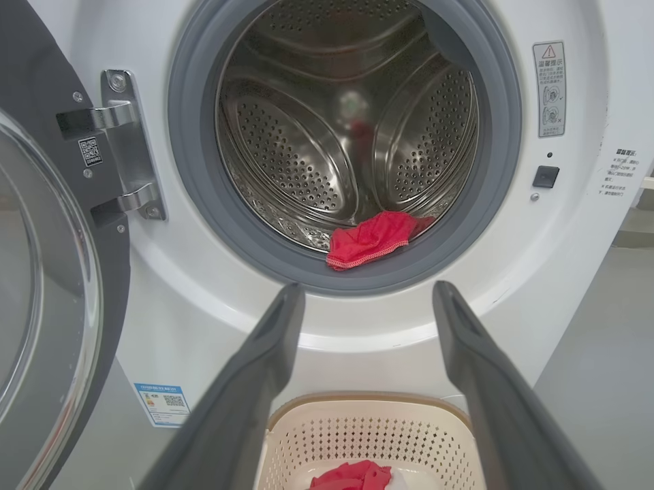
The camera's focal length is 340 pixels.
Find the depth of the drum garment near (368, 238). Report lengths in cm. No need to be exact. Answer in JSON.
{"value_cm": 42}
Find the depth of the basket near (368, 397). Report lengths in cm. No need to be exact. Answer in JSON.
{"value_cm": 46}
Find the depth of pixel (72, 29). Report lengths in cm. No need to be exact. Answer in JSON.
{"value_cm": 25}
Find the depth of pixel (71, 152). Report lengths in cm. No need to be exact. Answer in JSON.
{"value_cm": 25}
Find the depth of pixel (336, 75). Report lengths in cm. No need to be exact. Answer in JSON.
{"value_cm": 57}
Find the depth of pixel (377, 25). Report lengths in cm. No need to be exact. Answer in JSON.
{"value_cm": 52}
